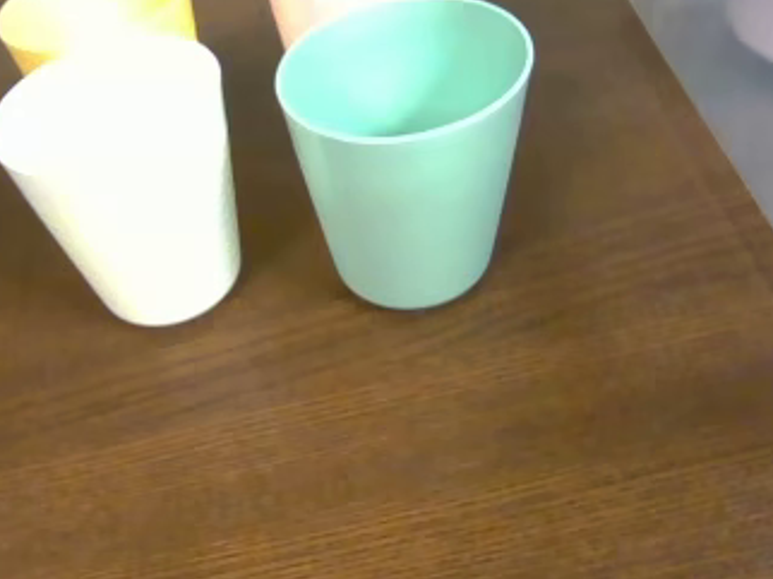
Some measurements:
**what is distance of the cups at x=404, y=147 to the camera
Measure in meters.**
0.212 meters, roughly.

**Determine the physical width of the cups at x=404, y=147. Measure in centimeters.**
Best guess: 6.6 centimeters.

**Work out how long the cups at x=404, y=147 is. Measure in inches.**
Around 3.8 inches, longest side.

